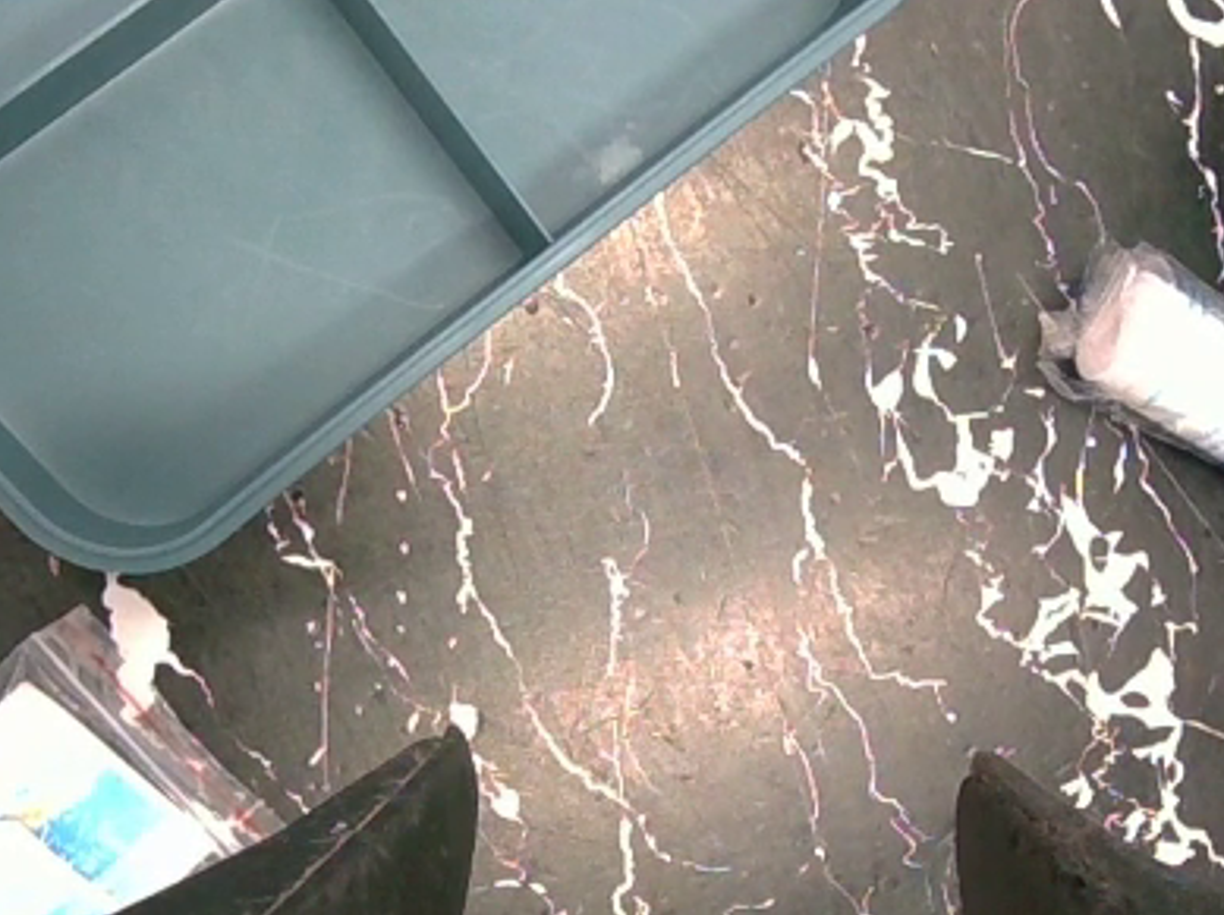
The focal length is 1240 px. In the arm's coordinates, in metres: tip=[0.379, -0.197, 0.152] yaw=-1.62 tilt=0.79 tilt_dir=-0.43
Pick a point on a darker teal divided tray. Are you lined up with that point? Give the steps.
Darker teal divided tray: pixel (149, 158)
Spot straight below the gripper: (508, 613)
Offset right in the image: about -0.068 m
Offset up in the image: about 0.091 m
Image right, in the arm's axes = (cos(yaw), sin(yaw)) = (cos(-1.62), sin(-1.62)) = (-0.049, -0.999)
Image up, in the arm's axes = (-sin(yaw), cos(yaw)) = (0.999, -0.049)
Move = offset right * image right + offset up * image up = -0.068 * (-0.049, -0.999) + 0.091 * (0.999, -0.049) = (0.094, 0.063) m
Goal = tip + move = (0.379, -0.197) + (0.094, 0.063) = (0.473, -0.134) m
Length of the move = sqrt(0.094^2 + 0.063^2) = 0.113 m
Lined up (within 0.02 m)? 0.113 >= 0.02, so no
